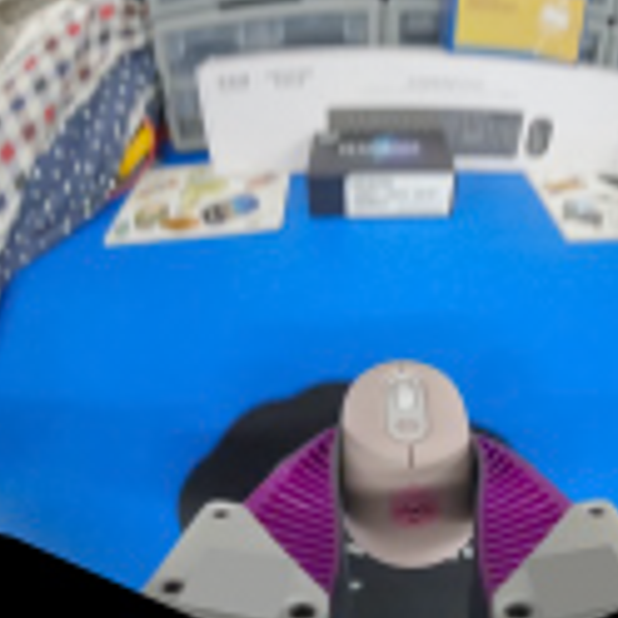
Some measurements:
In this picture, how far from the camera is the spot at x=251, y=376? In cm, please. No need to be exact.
32
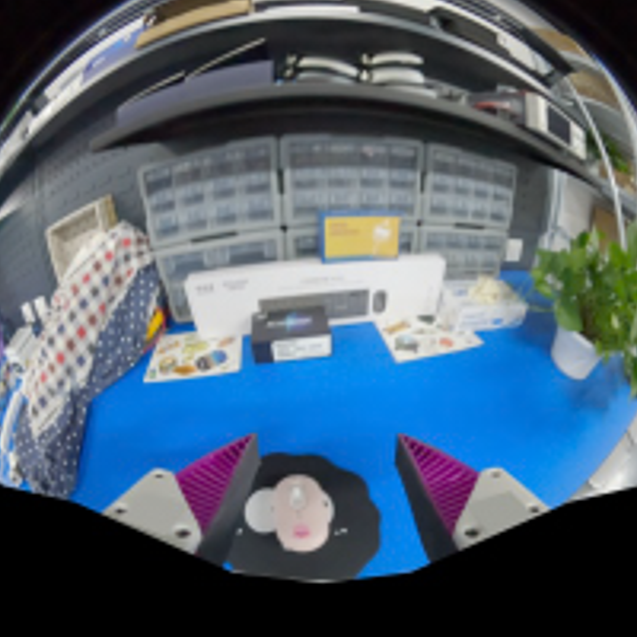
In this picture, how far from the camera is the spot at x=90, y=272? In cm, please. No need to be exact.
42
